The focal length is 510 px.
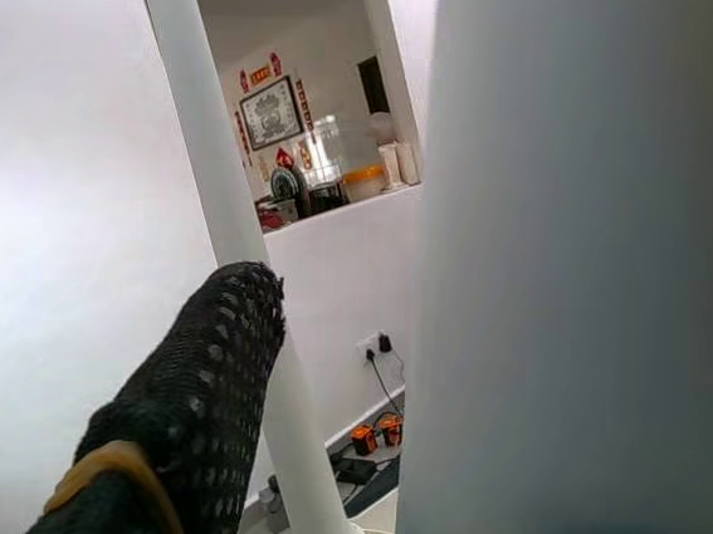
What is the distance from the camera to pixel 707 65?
0.336 ft

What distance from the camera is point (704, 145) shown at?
7.7 centimetres

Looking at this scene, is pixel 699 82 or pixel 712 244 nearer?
pixel 712 244

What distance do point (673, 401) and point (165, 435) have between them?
2.97 inches

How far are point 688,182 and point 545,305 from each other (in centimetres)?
2.8

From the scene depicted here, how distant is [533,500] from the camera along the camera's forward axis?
0.277ft

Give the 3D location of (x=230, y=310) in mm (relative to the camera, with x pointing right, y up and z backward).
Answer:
(-20, -7, -83)

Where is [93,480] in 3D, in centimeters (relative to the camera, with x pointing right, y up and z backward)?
(-3.2, -2.6, -6.3)

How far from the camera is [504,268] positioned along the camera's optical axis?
0.280 feet

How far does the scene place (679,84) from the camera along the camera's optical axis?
10.4 cm

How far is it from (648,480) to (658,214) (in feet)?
0.14

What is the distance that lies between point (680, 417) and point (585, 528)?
2.3 centimetres

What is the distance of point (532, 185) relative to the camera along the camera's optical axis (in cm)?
8.4

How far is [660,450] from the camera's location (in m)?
0.08

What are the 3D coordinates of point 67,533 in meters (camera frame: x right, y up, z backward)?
(-0.033, -0.031, -0.060)

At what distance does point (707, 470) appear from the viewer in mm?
78

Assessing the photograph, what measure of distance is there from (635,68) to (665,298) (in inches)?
2.26

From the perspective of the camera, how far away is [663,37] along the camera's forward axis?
0.342ft

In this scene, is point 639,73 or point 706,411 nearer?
point 706,411

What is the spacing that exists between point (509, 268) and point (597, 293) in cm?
1.4
